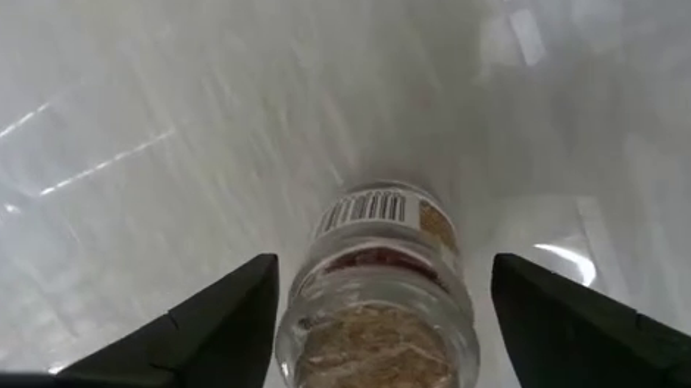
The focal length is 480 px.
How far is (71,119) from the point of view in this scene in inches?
5.25

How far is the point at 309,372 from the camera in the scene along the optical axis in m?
0.084

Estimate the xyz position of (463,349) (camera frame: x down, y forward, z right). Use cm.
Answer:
(2.7, 8.3, 2.1)

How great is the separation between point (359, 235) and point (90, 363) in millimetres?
53

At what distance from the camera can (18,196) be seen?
0.475 feet

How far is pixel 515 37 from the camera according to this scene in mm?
114

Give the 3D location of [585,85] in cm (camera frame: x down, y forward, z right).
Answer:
(-2.7, 11.6, 5.9)

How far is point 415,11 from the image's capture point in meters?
0.114

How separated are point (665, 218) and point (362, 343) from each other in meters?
0.097

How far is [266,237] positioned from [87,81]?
6.5cm

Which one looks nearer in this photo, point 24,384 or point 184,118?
point 24,384

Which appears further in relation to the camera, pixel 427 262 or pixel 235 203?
pixel 235 203

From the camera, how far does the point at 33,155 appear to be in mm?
139

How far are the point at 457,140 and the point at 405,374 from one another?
0.213 ft

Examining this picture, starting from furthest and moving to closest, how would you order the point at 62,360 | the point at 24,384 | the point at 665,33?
the point at 62,360
the point at 665,33
the point at 24,384

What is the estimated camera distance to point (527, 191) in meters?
0.128

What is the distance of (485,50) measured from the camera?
115 millimetres
